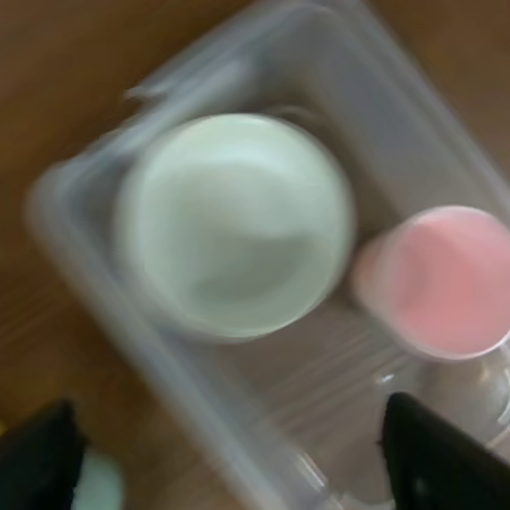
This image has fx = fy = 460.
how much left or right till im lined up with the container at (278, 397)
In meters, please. Probably 0.03m right.
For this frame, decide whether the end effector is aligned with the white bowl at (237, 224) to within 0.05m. Yes
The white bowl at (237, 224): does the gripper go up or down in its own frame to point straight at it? You'd move down.
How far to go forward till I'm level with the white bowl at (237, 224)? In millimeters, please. 173mm.
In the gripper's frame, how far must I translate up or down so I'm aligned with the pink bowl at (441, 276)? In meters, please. Shift 0.04m down.
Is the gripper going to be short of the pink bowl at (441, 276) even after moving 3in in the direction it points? Yes
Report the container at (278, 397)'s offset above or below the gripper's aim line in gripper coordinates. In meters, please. Go 0.16m down.
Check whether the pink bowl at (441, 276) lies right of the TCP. Yes
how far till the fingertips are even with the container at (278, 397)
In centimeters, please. I'd say 17cm.
